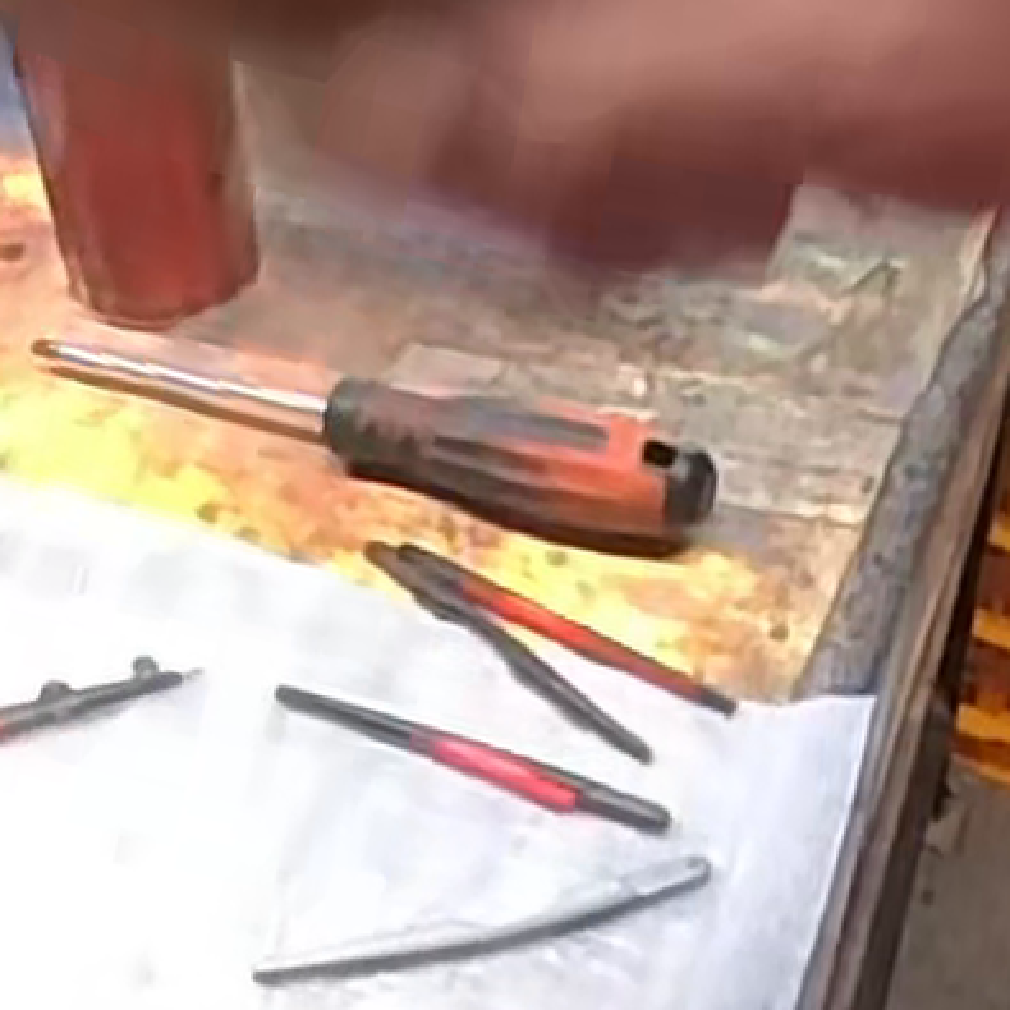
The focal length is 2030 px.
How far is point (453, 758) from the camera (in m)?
0.488
